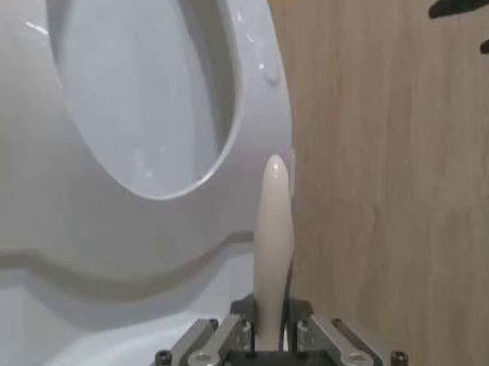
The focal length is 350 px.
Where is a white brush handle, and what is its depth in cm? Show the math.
Position in the image: (273, 236)
Edges: (255, 252), (292, 253)
Size in pixels = sqrt((292 - 255)**2 + (253 - 252)**2) = 37 px
Real size ~ 1.9 cm
Depth = focal length * real size / size in pixels = 350 * 1.9 / 37 = 18.0 cm
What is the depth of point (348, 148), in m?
0.771
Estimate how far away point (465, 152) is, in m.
0.603
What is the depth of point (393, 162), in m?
0.698
